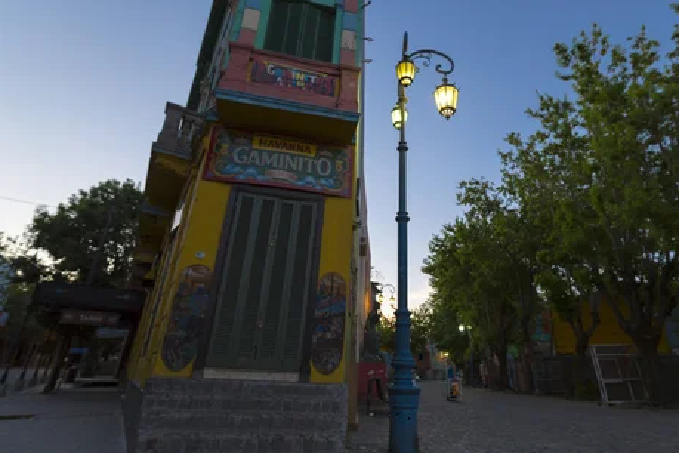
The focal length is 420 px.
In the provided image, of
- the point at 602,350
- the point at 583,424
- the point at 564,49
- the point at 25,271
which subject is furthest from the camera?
the point at 25,271

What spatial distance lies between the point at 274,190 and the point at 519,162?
55.5 ft

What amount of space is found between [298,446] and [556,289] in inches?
748

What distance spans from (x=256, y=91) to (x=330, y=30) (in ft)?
9.21

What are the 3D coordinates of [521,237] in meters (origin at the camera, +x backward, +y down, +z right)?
(-23.14, 0.59, 10.22)

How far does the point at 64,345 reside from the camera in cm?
2174

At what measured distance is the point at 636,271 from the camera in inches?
698

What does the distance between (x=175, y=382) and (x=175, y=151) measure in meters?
5.20

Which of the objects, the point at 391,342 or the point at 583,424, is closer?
the point at 583,424

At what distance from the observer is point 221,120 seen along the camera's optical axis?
793 centimetres

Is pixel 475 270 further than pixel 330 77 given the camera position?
Yes

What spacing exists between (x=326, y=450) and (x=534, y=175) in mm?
17096

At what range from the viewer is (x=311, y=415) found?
645 cm

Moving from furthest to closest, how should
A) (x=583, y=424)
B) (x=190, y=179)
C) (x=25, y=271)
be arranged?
(x=25, y=271) > (x=583, y=424) > (x=190, y=179)

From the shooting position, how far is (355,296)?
11.5 meters

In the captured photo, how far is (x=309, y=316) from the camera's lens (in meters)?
7.37

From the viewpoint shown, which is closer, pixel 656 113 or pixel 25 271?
pixel 656 113

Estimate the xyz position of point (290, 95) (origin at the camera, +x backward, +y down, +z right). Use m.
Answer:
(-7.88, -2.47, -0.91)

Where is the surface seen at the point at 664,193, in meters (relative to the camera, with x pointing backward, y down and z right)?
(-13.44, -1.13, 10.96)

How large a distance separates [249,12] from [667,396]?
21.5 m

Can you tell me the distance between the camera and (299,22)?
9.20 m

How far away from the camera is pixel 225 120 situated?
25.9 feet

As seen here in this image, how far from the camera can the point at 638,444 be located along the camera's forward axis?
841 centimetres
